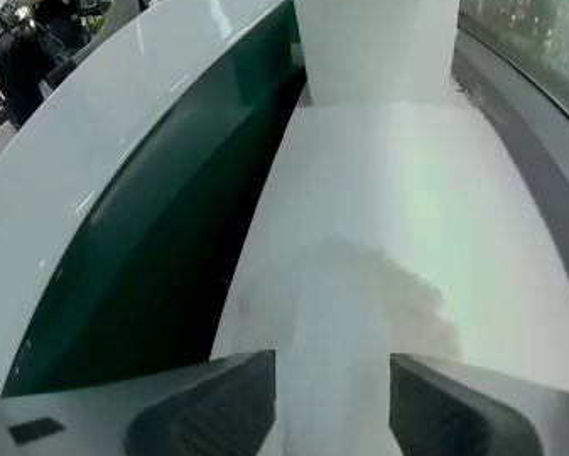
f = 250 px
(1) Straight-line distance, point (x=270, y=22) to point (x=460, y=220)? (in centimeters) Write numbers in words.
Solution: Thirty-seven centimetres
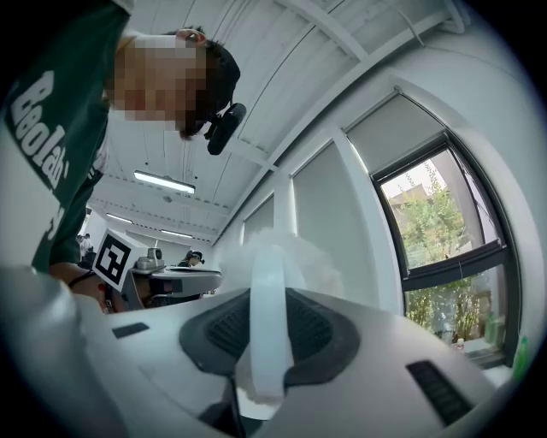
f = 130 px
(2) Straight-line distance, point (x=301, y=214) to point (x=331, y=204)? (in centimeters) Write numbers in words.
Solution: Thirty-nine centimetres
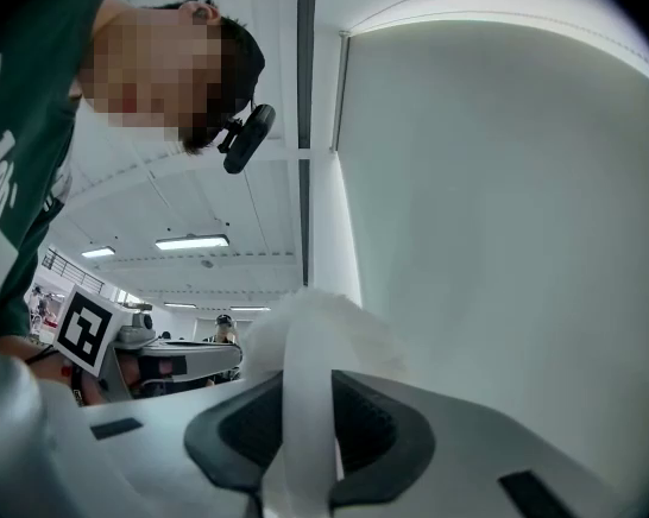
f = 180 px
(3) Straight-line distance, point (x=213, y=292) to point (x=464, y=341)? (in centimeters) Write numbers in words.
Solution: Five hundred twenty-seven centimetres
